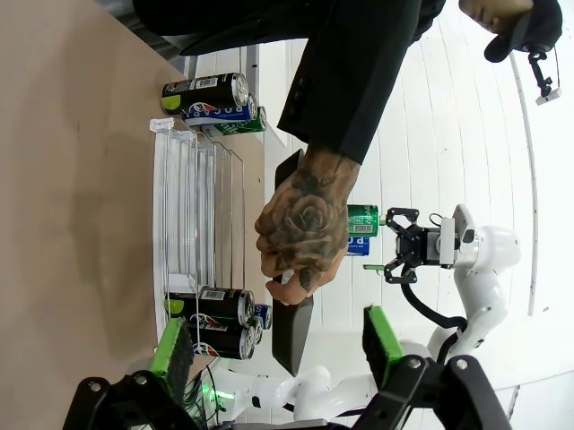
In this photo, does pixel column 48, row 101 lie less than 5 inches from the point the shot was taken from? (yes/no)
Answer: no
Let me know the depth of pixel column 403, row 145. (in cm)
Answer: 206.8 centimeters
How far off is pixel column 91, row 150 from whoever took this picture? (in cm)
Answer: 33.4 centimeters
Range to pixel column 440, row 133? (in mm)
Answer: 2021 millimeters
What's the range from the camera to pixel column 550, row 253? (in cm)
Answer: 180.9 centimeters
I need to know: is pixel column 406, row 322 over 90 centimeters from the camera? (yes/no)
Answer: yes
